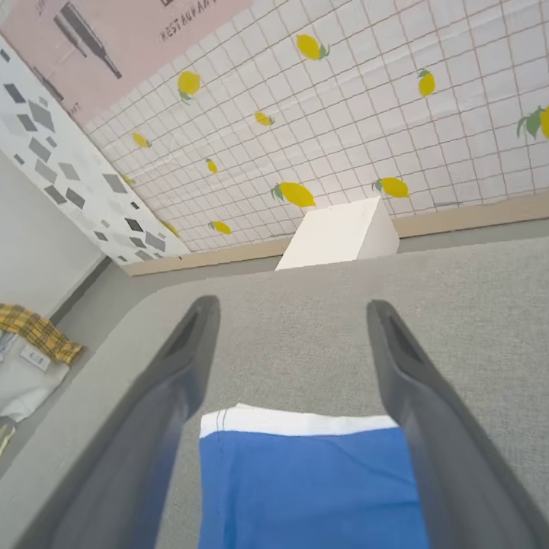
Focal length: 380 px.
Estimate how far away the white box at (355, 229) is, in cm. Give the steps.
True size ≈ 24.8 cm
Edge pixels: (292, 238), (392, 225)
Size in pixels = √((392 − 292)² + (238 − 225)²) = 101 px
Distance = focal length × true size ÷ size in pixels = 380 × 24.8 ÷ 101 = 93.3 cm
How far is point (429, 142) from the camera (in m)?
0.763
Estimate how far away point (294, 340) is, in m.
0.378
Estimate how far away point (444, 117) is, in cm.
71.7
